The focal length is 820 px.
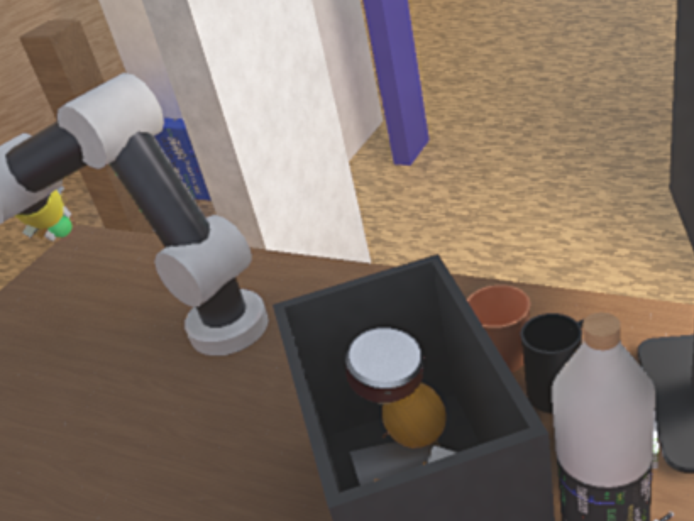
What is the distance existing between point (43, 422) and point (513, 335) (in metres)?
0.675

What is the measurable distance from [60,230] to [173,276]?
0.380 m

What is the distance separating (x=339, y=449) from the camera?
102.8cm

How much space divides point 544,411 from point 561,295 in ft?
0.755

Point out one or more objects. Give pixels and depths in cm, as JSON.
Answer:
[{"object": "cup", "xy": [503, 312], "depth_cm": 109.7}, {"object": "bottle", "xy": [605, 455], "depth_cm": 70.1}]

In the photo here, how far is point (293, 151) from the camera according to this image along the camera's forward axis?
222.9 cm

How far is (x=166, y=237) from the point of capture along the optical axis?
3.783 feet

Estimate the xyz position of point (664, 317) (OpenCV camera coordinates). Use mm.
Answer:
(434, 78, 1103)

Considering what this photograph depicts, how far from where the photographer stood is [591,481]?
2.385 ft

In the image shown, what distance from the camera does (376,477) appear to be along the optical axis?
35.77 inches

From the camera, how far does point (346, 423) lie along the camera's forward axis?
3.431 ft

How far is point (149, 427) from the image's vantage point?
1135 millimetres

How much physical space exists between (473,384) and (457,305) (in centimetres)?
10.7

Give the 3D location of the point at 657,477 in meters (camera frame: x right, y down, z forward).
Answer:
(0.348, 0.244, 0.901)

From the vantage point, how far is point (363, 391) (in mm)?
881
